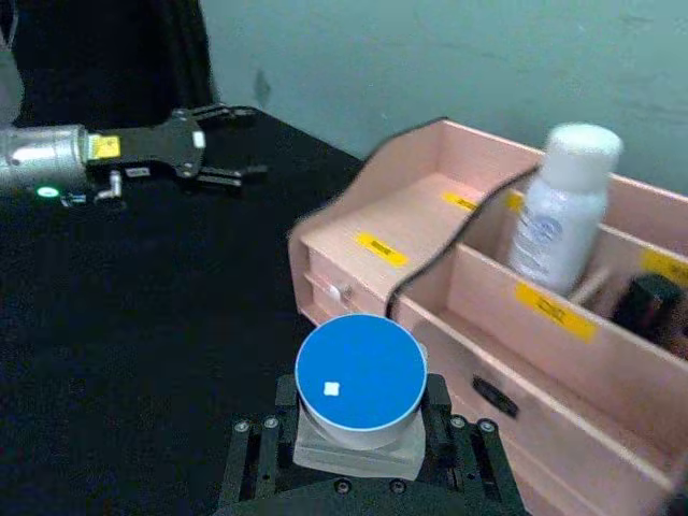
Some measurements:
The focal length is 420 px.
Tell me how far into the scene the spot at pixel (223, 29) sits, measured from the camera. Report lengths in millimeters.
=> About 841 mm from the camera.
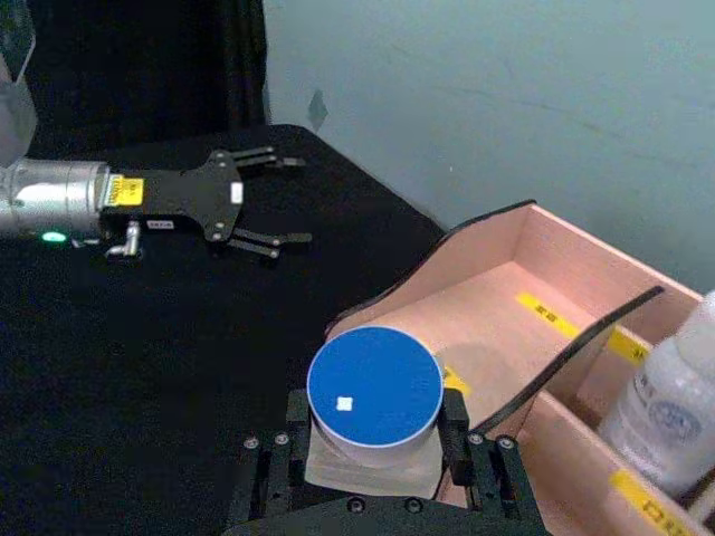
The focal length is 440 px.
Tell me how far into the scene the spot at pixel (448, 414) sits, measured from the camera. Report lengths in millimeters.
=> About 145 mm from the camera.
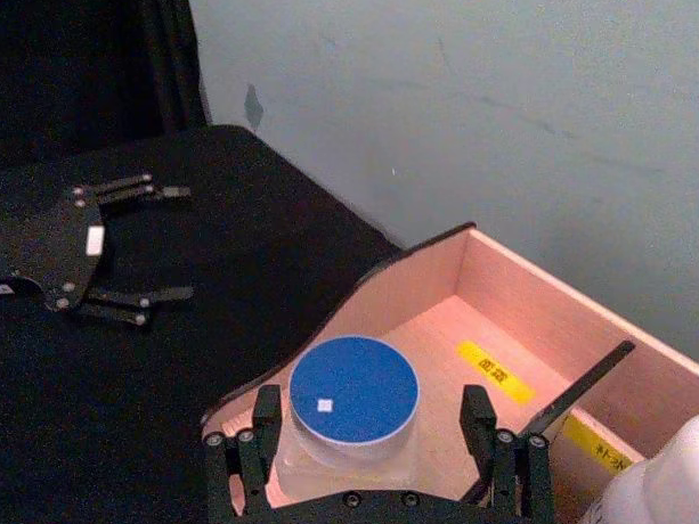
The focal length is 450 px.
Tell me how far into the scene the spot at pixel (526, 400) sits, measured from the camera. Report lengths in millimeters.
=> About 244 mm from the camera.
